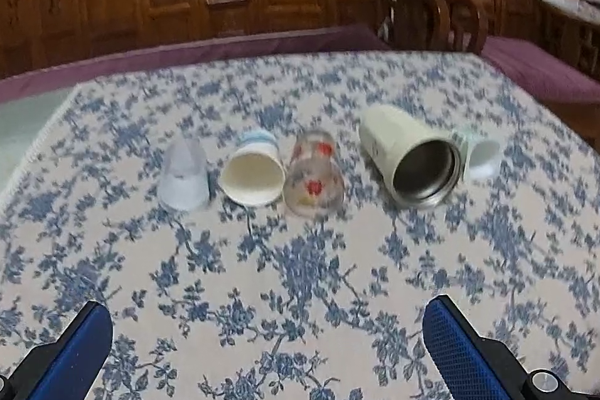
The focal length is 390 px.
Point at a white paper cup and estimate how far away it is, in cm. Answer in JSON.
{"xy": [254, 172], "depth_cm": 42.5}
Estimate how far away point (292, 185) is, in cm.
42.6
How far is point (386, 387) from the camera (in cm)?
26.5
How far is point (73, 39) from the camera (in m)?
1.350
